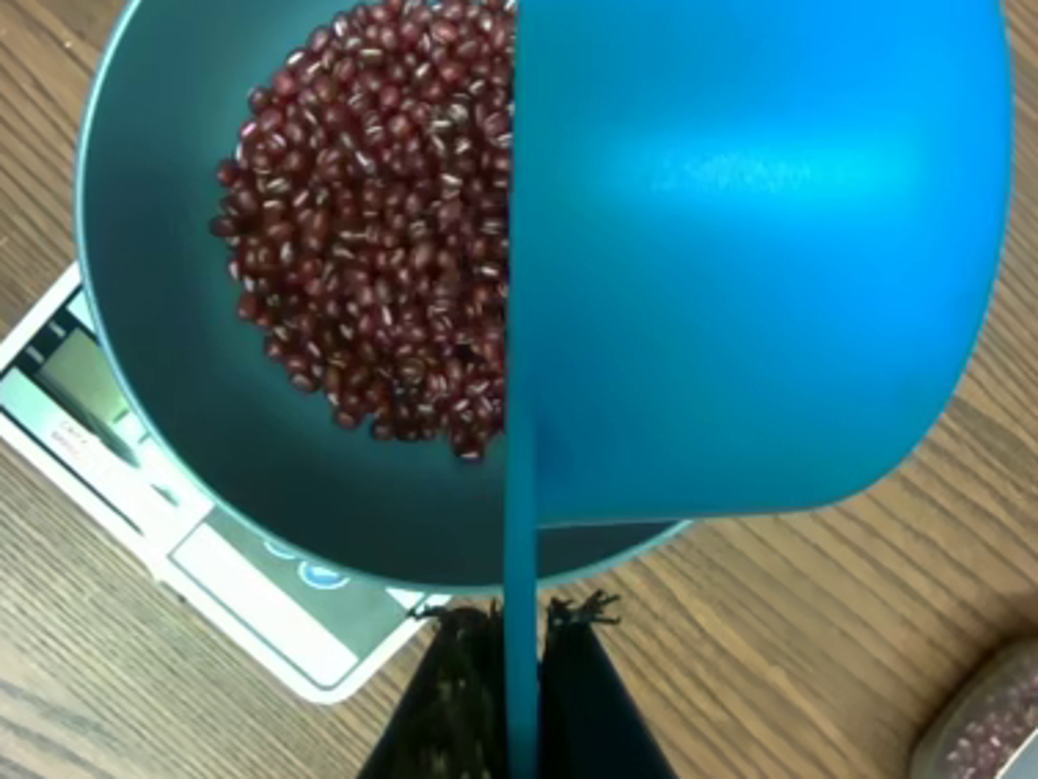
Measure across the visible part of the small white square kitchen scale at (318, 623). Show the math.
Real span: about 15.2 cm
Edge pixels: (12, 330), (383, 663)
Span in pixels = sqrt((383 - 12)^2 + (663 - 330)^2) = 499 px
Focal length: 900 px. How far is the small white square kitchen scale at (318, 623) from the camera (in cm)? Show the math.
Distance = focal length * real span / span in pixels = 900 * 15.2 / 499 = 27.4 cm
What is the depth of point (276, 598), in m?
0.277
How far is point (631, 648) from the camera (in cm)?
30.6
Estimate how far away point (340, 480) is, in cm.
22.7
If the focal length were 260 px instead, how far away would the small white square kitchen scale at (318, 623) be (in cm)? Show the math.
Distance = focal length * real span / span in pixels = 260 * 15.2 / 499 = 7.9 cm
